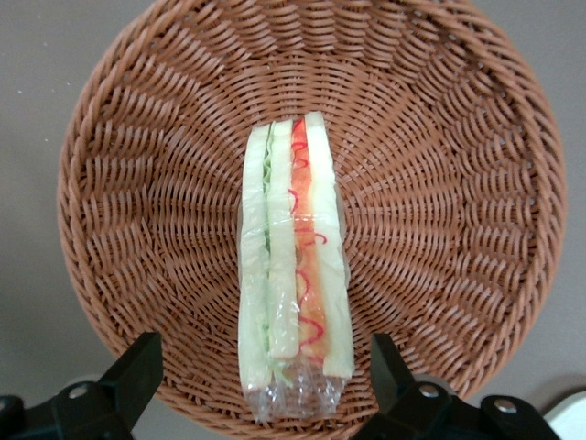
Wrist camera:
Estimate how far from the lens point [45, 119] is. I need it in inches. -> about 10.0 inches
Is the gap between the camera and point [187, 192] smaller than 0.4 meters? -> yes
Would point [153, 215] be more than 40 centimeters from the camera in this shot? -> no
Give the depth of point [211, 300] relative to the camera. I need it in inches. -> about 10.2 inches
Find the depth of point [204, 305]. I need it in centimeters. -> about 26.1 centimeters
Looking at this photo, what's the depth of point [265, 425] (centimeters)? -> about 23.5 centimeters
